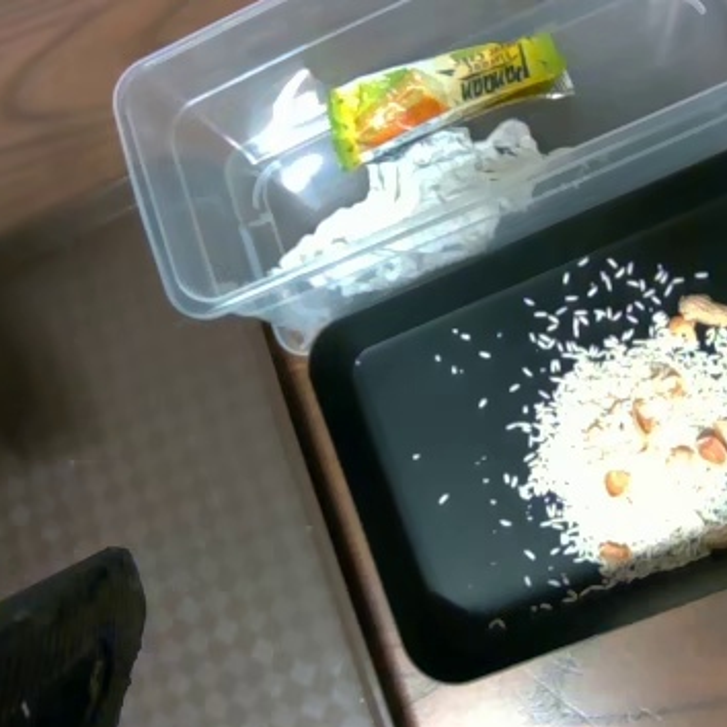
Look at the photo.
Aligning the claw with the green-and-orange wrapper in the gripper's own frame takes 0.016 meters left and 0.054 meters up.
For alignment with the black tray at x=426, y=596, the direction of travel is left.
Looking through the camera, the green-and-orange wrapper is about 0.364 meters away.
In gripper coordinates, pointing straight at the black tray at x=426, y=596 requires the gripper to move down.
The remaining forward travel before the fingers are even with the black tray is 0.196 meters.
